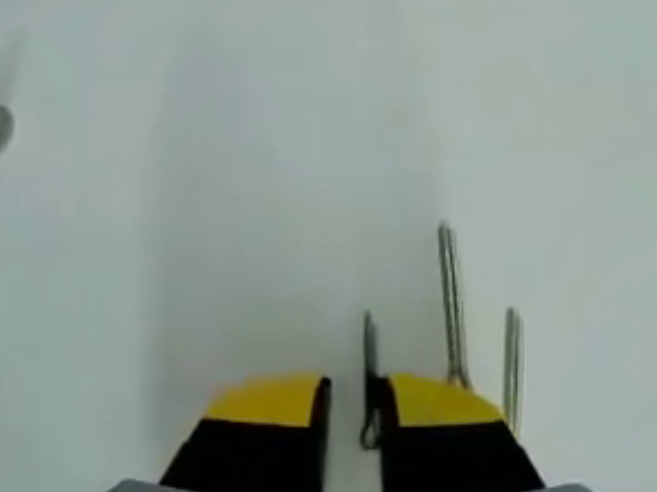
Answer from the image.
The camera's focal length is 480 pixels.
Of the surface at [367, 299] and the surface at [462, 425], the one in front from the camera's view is the surface at [462, 425].
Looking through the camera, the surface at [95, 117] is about 14.6 centimeters away.
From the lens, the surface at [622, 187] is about 14.2 centimeters away.
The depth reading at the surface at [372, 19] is 15.5 centimeters.
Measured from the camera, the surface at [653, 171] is 14.4 centimeters away.
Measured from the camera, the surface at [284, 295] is 13.5 centimeters away.
